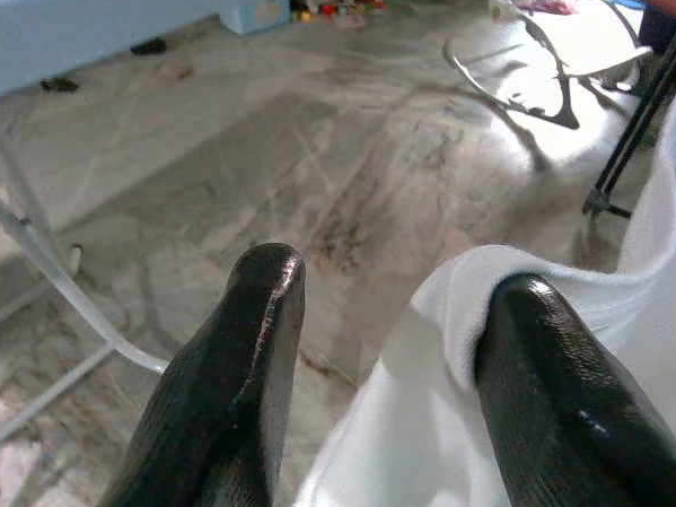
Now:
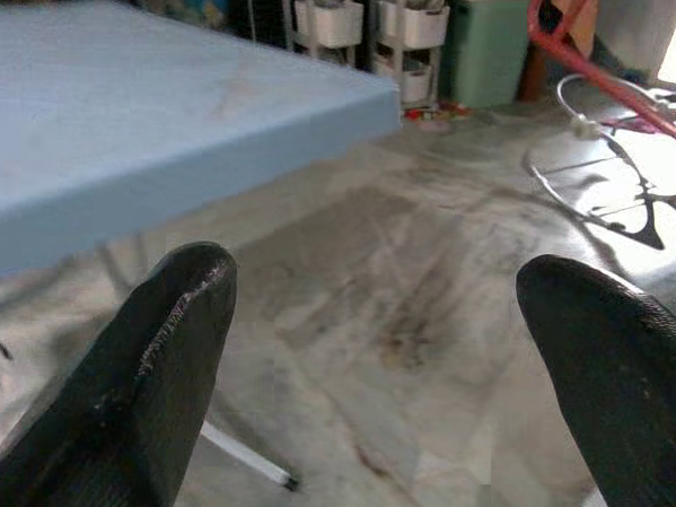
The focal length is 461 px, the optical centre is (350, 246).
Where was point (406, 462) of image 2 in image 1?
[349, 357]
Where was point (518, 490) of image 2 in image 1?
hidden
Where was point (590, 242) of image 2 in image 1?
[512, 128]
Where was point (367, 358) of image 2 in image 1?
hidden
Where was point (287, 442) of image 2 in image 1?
hidden
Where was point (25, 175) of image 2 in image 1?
out of view
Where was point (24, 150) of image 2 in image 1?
out of view
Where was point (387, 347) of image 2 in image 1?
[321, 253]
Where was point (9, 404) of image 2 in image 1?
out of view
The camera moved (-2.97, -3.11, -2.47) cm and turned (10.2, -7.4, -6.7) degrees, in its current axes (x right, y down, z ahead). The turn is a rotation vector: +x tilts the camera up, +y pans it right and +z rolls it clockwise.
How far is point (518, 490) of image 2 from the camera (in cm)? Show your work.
In image 1: hidden, so can't triangulate
Depth by eye ≈ 83.2 cm
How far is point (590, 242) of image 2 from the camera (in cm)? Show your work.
In image 1: (512, 128)
Lens distortion: small
Without the rotation = (512, 128) rotated by (-10.2, 7.4, 6.7) degrees = (586, 232)
Shift in y = 232 − 242 = -10 px
Pixels from centre = 232 − 246 = -14 px
Depth = (focal length × move down − pixels from centre × move ahead) ÷ shift = (461 × (-3.11) − (-14) × (-2.47)) ÷ (-10) = (-1433.71 − 34.58) ÷ (-10) = -1468.29 ÷ (-10) = 146.8 cm
